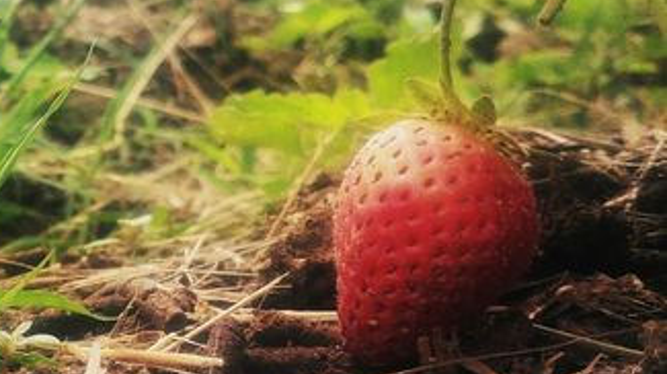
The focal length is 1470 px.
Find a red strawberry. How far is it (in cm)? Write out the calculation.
Pixel: (425, 235)
Opposite edges: (362, 360), (479, 136)
Size in the image = sqrt((479 - 362)**2 + (360 - 136)**2) = 253 px
Real size ~ 3.5 cm
Depth = focal length * real size / size in the image = 1470 * 3.5 / 253 = 20.3 cm
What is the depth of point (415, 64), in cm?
27.1
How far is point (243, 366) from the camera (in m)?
0.214
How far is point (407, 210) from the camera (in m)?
0.207
